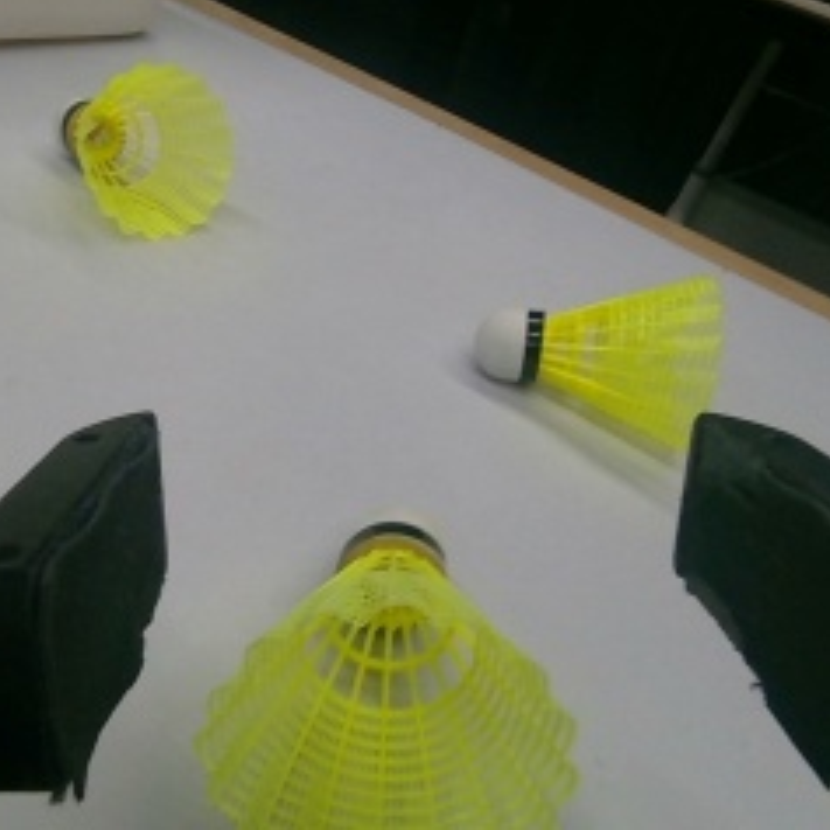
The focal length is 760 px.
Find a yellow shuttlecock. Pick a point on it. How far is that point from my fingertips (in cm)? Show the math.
Where the fingertips would meet: at (419, 454), depth ≈ 11.2 cm
Yellow shuttlecock: at (145, 138), depth ≈ 30.4 cm
Ahead = object depth − fingertip depth = 30.4 − 11.2 = 19.2 cm
Right of the fingertips ≈ -9.5 cm
Down from the fingertips ≈ -11.5 cm
Straight-line distance = √(ahead² + right² + down²) = √(19.2² + (-9.5)² + (-11.5)²) = 24.3 cm
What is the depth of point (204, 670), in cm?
17.0
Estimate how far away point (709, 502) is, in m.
0.09
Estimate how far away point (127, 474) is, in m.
0.09
